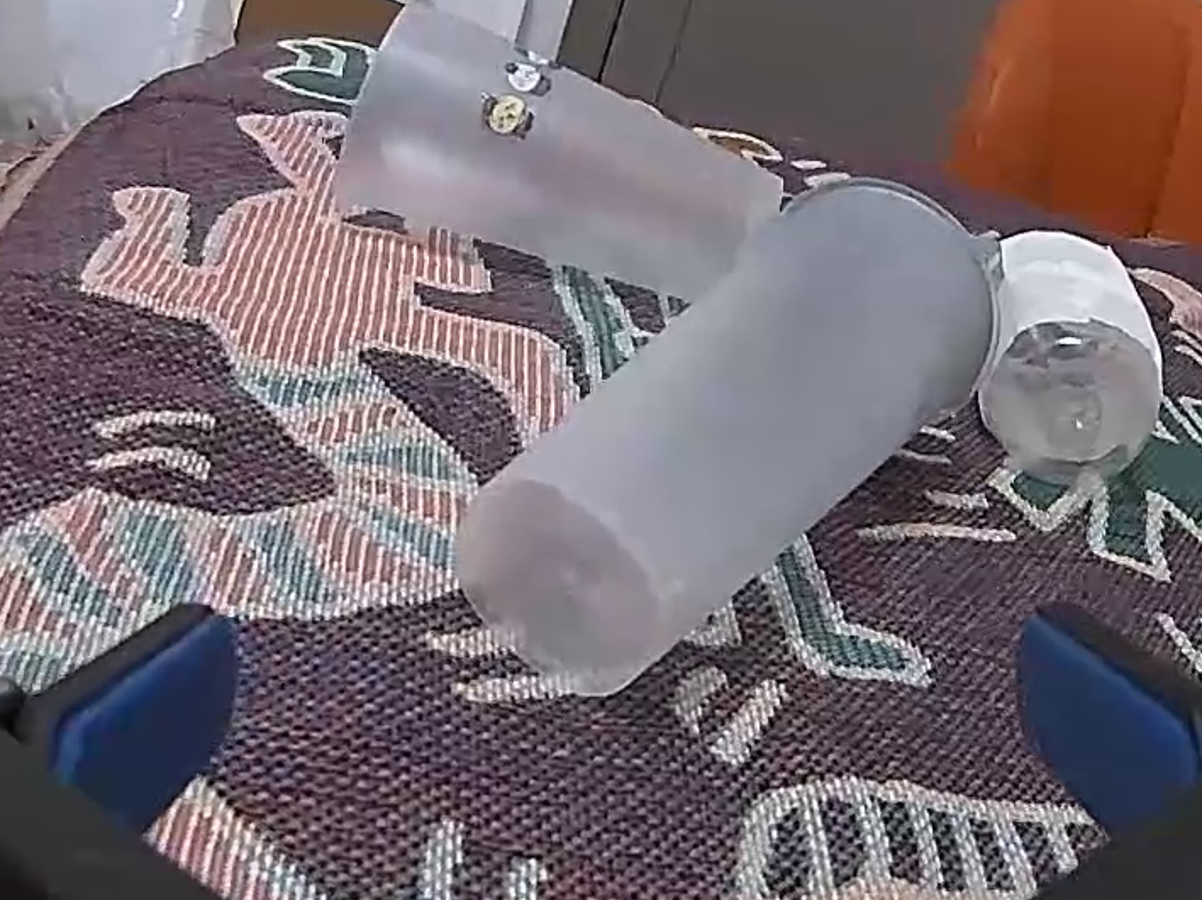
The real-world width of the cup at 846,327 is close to 6.4 cm.
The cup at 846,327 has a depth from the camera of 35.1 cm.
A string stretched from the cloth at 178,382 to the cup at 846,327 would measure 18.9 cm.
